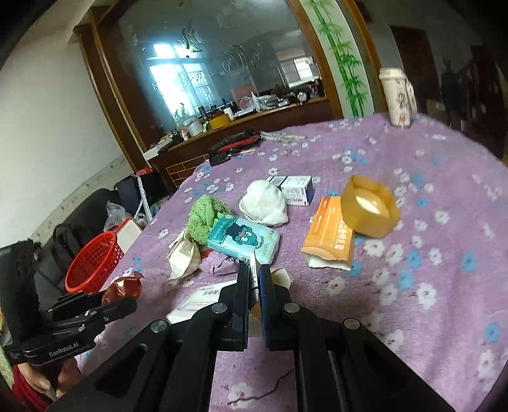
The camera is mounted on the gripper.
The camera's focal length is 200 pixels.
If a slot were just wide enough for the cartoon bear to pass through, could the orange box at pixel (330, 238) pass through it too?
no
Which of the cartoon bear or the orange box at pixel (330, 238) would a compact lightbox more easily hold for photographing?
the cartoon bear
